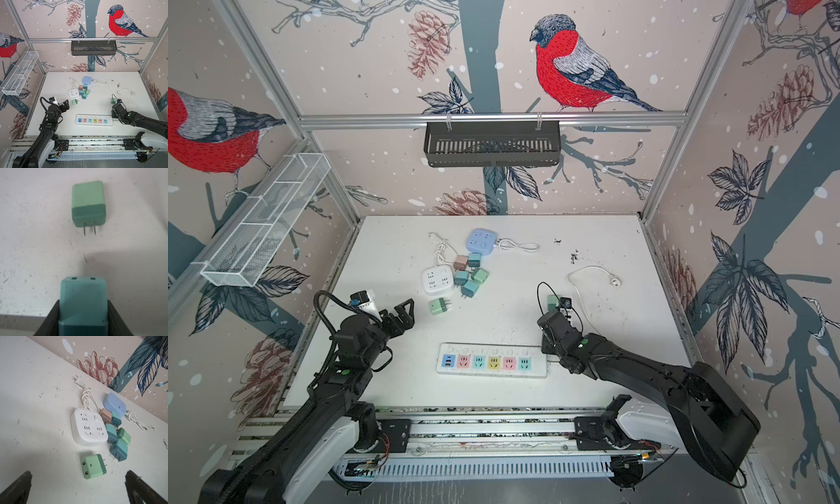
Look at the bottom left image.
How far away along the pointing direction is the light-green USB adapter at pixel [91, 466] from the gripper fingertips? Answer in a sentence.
Along the tool axis, the light-green USB adapter at pixel [91, 466] sits beyond the tool tip by 0.077 m.
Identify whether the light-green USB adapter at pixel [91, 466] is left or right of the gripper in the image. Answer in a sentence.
Compared with the jaws, the light-green USB adapter at pixel [91, 466] is off to the right.
